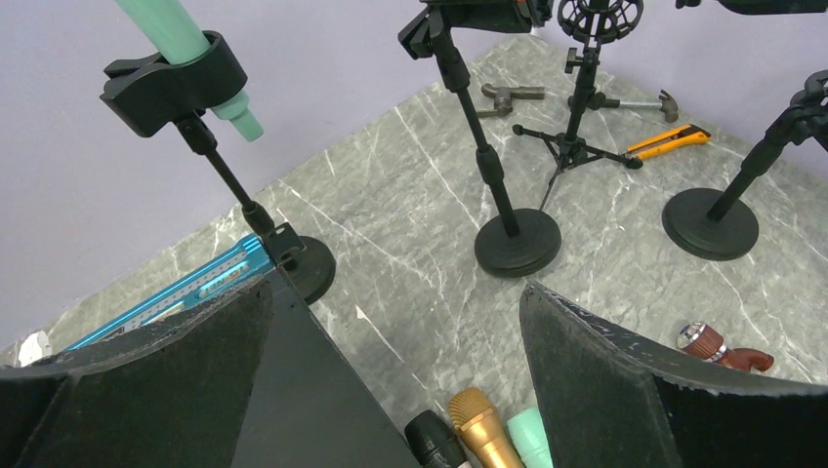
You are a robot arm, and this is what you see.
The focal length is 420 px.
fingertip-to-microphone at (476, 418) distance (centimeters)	31.5
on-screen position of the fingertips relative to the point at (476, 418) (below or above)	above
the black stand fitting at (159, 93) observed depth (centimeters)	31.5
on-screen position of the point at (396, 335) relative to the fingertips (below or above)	below
